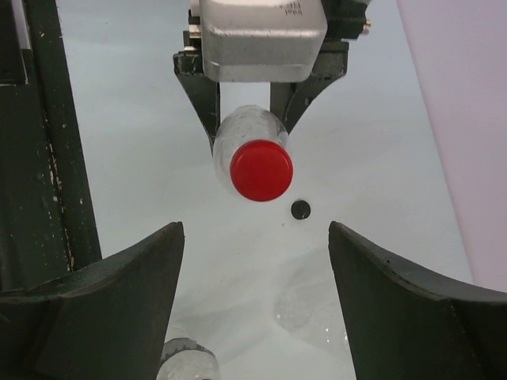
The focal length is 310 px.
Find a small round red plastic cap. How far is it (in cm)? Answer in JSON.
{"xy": [261, 164], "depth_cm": 14.7}
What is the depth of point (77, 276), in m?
0.08
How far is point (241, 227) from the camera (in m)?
0.44
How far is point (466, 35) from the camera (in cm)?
62.1
